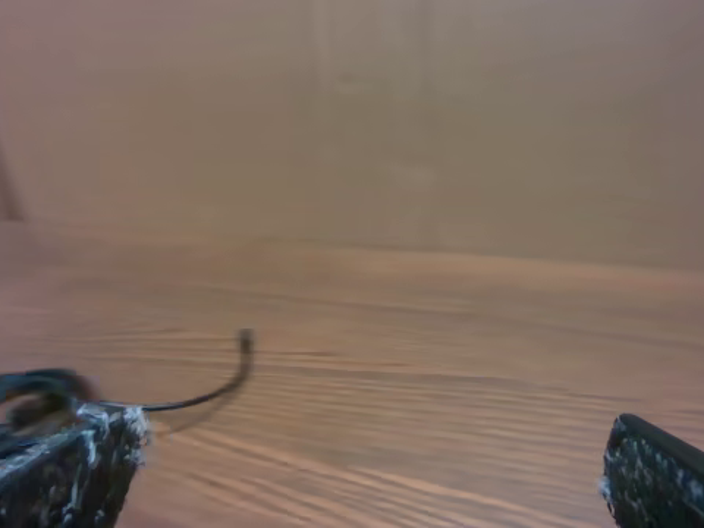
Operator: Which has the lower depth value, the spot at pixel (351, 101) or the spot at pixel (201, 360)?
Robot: spot at pixel (201, 360)
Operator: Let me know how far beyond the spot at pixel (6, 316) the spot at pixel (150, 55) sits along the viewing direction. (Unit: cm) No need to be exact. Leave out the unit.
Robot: 11
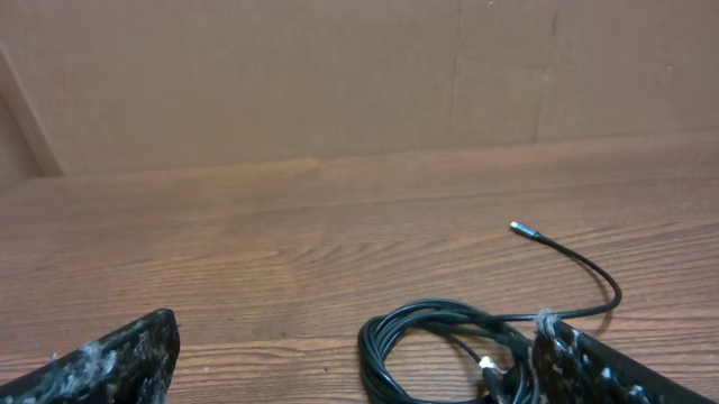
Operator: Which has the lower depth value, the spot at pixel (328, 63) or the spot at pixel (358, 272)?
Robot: spot at pixel (358, 272)
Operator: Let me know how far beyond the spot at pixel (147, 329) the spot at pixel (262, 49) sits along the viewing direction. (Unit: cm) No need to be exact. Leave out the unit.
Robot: 45
